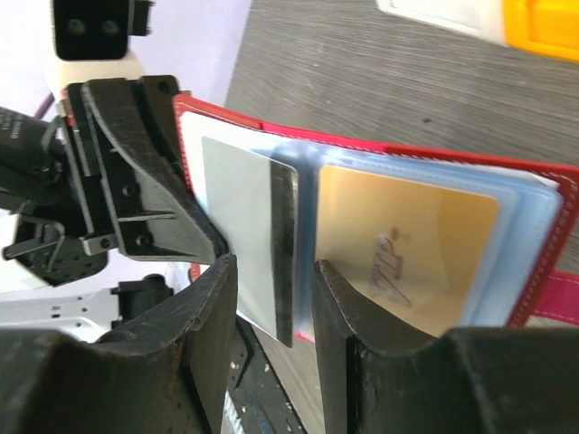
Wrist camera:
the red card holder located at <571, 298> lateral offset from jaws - 9.5 centimetres to the right.
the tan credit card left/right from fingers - 4.0 centimetres to the right.
